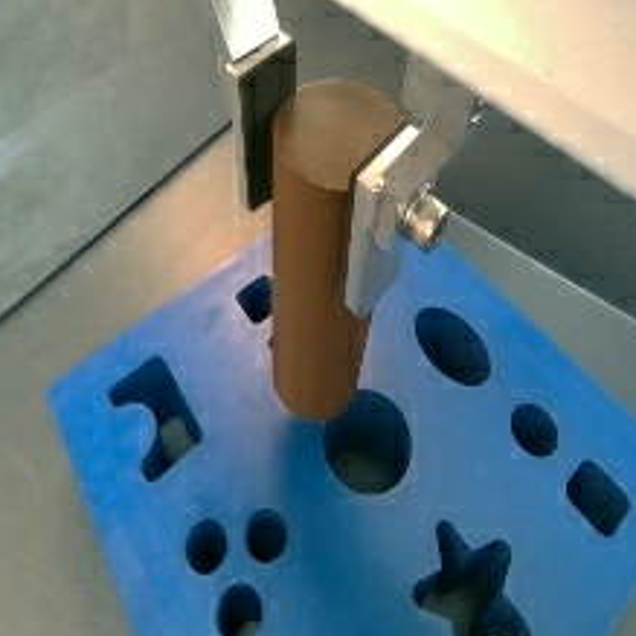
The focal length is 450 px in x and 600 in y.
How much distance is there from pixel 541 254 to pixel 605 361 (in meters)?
0.074

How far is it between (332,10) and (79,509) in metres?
0.342

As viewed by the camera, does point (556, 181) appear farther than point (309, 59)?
No

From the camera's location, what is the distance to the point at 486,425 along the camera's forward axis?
22.7 cm

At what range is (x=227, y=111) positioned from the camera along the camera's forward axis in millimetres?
434

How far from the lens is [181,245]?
1.168ft

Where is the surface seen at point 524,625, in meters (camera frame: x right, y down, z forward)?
(0.083, 0.093, 0.185)

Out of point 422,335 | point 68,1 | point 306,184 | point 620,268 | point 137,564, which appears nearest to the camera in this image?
point 306,184

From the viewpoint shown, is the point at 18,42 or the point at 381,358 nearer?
the point at 381,358

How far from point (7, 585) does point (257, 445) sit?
0.150 meters

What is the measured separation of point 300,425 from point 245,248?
0.331 feet

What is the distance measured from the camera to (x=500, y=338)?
25.3 centimetres

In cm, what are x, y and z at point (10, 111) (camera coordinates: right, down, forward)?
(-23.2, -11.7, 32.7)

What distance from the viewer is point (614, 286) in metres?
0.326

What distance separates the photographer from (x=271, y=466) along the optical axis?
0.214 m

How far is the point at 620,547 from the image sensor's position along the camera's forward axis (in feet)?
0.655

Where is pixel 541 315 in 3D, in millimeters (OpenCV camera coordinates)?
(157, -2, 326)

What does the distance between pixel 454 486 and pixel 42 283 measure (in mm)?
308

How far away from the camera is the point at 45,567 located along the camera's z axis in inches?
9.29

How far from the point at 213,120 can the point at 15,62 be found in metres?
0.161

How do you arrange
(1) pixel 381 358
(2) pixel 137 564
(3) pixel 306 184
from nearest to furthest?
(3) pixel 306 184
(2) pixel 137 564
(1) pixel 381 358

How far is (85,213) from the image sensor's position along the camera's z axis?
1.155ft

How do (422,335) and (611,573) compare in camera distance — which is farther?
(422,335)
